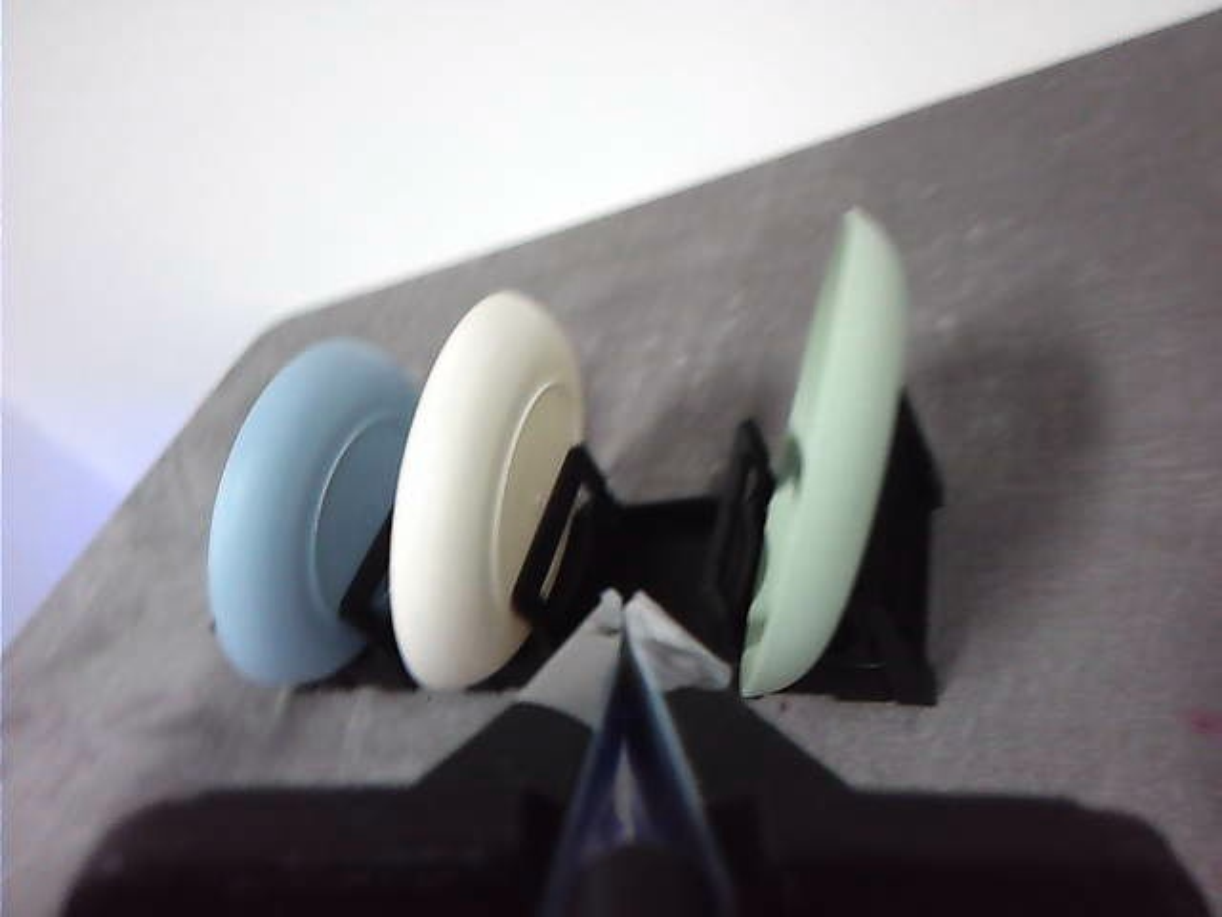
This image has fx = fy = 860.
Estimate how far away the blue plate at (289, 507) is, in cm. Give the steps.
Real span ≈ 18.8 cm
Edge pixels: (265, 683), (341, 338)
Span in pixels = √((341 − 265)² + (683 − 338)²) = 353 px
Depth = focal length × real span / span in pixels = 860 × 18.8 / 353 = 45.8 cm
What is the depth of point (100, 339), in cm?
118.8
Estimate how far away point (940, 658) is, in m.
0.372
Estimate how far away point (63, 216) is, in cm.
101.5
